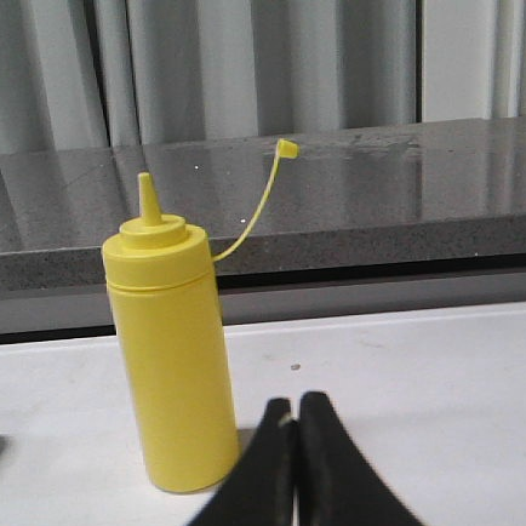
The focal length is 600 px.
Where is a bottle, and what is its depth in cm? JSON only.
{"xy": [161, 287], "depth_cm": 32.3}
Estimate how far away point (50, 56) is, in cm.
111.0
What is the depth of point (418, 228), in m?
0.575
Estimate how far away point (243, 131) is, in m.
1.188
